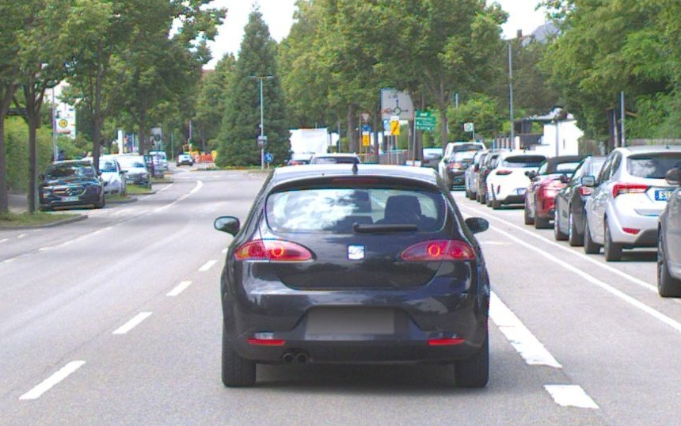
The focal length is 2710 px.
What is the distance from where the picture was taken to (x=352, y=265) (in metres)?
16.4

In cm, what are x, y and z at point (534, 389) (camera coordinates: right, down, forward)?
(126, 113, 1751)

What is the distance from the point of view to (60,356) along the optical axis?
2032cm

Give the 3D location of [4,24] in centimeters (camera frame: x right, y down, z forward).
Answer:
(-735, -408, 5946)

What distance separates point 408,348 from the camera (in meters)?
16.4

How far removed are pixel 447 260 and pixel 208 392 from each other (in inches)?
74.9

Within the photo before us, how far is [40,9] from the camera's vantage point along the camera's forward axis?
5966cm

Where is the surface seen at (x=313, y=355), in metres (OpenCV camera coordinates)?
(-0.16, 0.87, 16.57)

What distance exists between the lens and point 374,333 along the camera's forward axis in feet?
53.6

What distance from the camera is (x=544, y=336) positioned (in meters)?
22.2

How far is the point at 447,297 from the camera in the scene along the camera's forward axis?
53.7 feet

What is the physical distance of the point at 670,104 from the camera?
75793 mm

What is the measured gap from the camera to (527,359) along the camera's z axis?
65.6 feet
